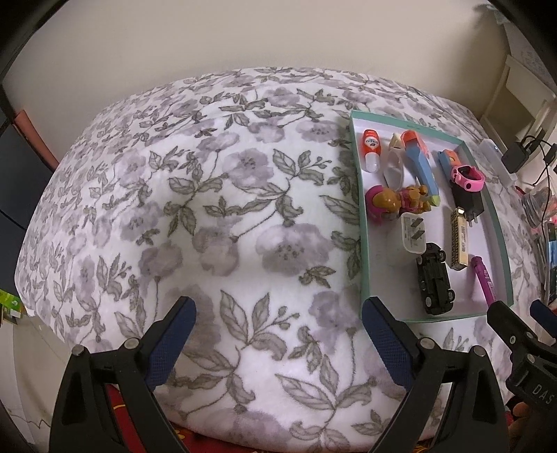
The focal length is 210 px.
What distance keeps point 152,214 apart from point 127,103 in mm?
548

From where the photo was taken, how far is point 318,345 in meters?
0.18

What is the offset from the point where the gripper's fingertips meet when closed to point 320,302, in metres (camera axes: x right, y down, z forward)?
(0.042, 0.026, 0.067)

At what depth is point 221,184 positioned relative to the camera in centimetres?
26.5

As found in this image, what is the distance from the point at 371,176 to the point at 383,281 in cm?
13.8

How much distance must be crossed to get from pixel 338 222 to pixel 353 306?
93 millimetres

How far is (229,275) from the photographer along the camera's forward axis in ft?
0.70

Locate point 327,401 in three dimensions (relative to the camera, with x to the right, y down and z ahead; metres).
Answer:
(0.047, 0.152, 0.156)

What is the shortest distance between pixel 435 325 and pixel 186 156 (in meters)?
0.40

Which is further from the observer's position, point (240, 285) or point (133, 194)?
point (133, 194)

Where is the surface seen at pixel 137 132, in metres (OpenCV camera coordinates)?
(-0.312, -0.237, 0.357)

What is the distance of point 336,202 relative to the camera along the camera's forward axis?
24.2 cm

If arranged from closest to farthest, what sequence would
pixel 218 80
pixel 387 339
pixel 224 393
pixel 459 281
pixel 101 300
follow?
pixel 387 339 → pixel 224 393 → pixel 459 281 → pixel 101 300 → pixel 218 80

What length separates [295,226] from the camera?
23.3 centimetres

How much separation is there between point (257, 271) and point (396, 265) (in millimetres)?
145

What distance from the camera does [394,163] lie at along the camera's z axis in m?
0.23

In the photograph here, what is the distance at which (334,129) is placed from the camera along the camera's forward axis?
0.30m

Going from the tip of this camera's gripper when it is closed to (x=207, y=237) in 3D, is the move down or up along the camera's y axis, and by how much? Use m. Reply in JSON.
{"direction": "up", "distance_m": 0.037}

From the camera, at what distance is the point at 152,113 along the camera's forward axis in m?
0.39

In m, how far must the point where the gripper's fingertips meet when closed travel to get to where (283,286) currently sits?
0.08

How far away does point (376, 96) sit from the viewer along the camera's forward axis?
34.4 cm

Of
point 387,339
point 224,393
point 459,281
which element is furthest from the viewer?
point 459,281

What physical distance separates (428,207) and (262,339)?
0.23 m

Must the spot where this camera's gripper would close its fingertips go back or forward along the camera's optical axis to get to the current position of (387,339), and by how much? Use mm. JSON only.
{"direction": "back", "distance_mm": 52}

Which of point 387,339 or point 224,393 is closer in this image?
point 387,339

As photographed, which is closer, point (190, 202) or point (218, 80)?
point (190, 202)

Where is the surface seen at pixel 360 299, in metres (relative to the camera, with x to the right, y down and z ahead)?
(0.082, 0.060, 0.195)
